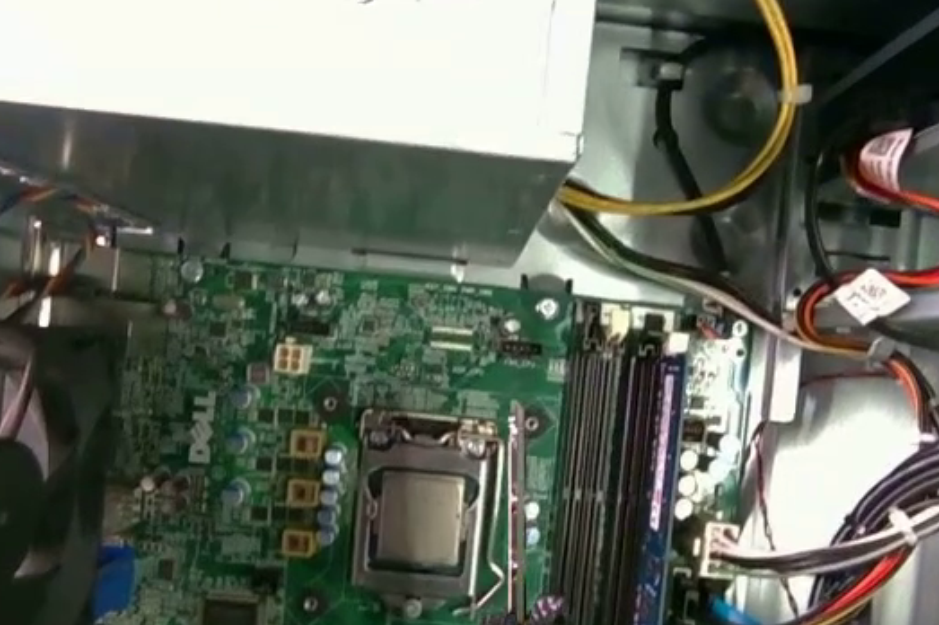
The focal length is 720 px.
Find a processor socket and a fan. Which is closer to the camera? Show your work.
Processor socket: at (426, 498), depth ≈ 26.1 cm
Fan: at (2, 489), depth ≈ 16.5 cm
Depths: 16.5 < 26.1
Closer to the camera: fan
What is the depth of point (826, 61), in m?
0.274
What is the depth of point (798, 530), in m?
0.285
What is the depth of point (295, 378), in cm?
26.5
